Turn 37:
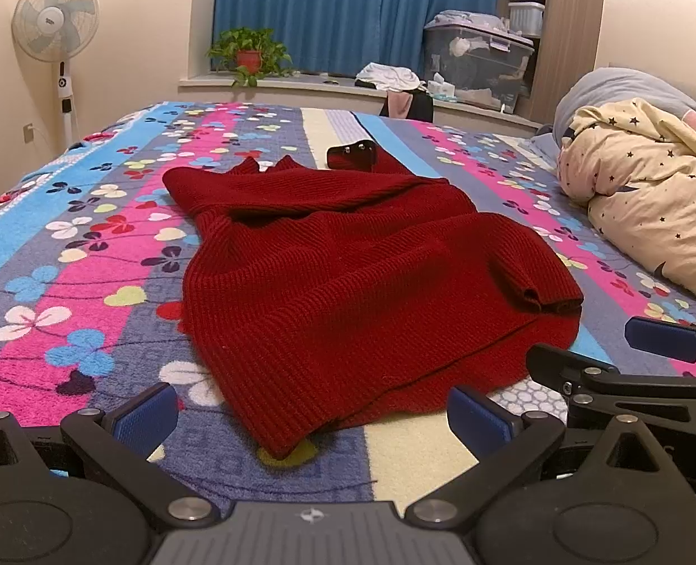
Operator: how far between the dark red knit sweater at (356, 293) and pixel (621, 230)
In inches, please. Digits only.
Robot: 27.6
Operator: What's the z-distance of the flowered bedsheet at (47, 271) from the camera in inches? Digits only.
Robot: 15.8
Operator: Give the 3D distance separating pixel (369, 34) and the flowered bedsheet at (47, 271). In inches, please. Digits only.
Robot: 100.3
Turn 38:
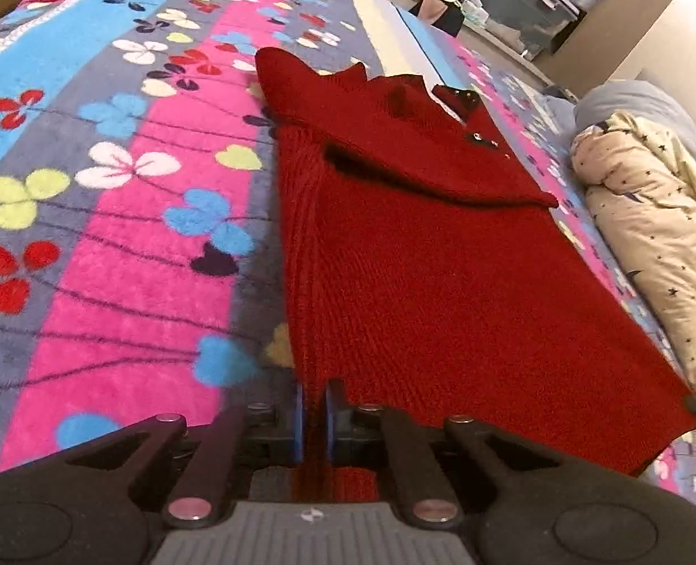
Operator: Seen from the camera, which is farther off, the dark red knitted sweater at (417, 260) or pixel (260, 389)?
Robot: dark red knitted sweater at (417, 260)
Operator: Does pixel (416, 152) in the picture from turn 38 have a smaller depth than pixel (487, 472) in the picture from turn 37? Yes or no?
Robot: no
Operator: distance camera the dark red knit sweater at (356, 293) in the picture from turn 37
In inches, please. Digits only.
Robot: 14.8
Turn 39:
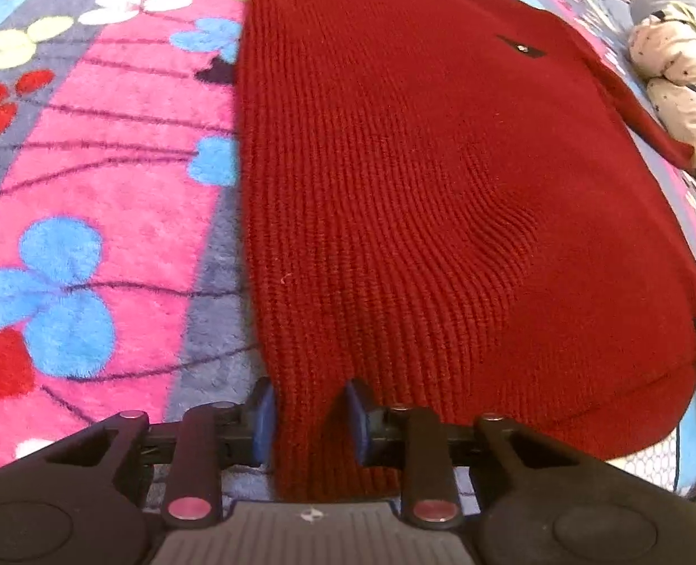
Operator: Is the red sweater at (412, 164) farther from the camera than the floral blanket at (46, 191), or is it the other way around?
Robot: red sweater
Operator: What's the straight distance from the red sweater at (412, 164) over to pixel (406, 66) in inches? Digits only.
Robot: 4.2
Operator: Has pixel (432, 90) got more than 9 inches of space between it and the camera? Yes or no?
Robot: yes
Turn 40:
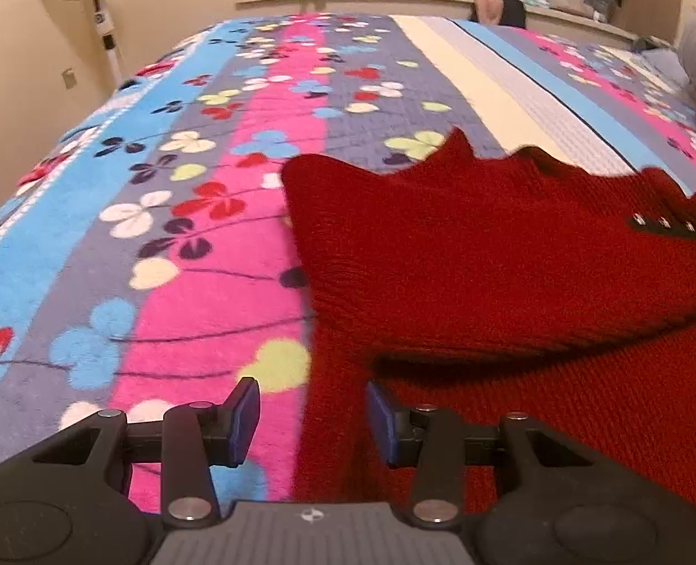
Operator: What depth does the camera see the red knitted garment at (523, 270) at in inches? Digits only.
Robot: 10.3
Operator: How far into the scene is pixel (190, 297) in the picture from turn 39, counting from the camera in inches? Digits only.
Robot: 6.7
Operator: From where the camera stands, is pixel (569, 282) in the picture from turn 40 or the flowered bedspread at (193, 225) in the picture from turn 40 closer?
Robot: pixel (569, 282) in the picture from turn 40
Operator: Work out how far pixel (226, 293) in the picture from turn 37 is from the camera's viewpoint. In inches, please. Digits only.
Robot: 14.8
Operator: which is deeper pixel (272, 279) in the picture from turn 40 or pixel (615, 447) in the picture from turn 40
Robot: pixel (272, 279) in the picture from turn 40
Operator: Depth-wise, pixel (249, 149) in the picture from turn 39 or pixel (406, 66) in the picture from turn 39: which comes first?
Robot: pixel (249, 149) in the picture from turn 39
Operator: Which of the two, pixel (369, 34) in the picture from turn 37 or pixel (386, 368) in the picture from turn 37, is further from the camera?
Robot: pixel (369, 34) in the picture from turn 37
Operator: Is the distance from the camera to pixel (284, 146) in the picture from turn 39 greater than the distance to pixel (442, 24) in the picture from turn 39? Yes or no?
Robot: no
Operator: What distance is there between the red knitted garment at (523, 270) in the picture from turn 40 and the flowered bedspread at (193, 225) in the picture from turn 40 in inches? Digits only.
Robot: 10.4
